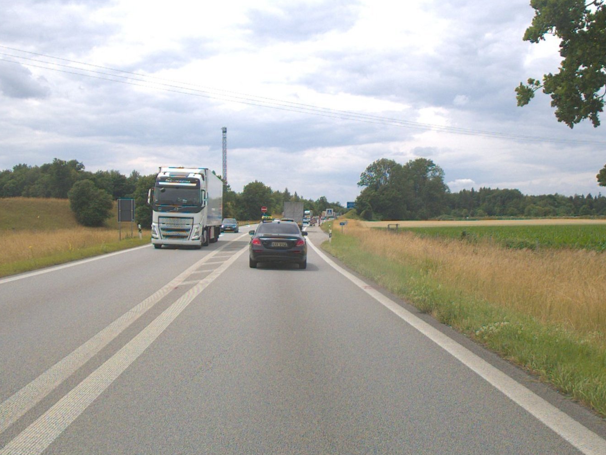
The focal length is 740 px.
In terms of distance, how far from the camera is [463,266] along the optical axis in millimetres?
21231

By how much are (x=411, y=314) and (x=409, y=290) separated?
3.32m

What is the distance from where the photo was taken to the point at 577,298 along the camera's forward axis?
12.6 meters

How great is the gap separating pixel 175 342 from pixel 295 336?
154 centimetres

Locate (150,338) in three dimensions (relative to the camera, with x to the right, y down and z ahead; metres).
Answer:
(-1.92, 1.33, 9.23)

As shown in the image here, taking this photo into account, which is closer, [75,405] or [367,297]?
[75,405]

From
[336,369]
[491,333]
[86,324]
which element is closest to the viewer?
[336,369]

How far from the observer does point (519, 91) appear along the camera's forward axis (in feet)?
32.5

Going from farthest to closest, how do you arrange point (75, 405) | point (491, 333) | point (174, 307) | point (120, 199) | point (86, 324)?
point (120, 199) → point (174, 307) → point (86, 324) → point (491, 333) → point (75, 405)

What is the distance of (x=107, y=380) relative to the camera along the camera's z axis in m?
6.83

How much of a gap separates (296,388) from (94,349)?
9.93 feet

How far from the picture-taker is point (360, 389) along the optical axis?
21.8ft

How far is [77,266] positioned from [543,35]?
1674cm

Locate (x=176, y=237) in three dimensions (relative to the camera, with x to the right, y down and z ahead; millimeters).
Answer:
(-6381, 461, 36957)

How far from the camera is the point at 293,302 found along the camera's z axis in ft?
43.4

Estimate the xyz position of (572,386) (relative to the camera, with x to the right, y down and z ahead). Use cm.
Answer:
(245, 138, 679)

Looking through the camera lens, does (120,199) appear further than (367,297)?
Yes

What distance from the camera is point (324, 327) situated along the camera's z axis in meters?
10.3

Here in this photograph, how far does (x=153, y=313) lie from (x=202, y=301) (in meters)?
1.86

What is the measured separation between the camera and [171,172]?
3839 centimetres

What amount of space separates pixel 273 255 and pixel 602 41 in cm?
1416

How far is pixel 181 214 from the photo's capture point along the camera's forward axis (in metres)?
37.2

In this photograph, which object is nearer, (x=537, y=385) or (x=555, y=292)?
(x=537, y=385)
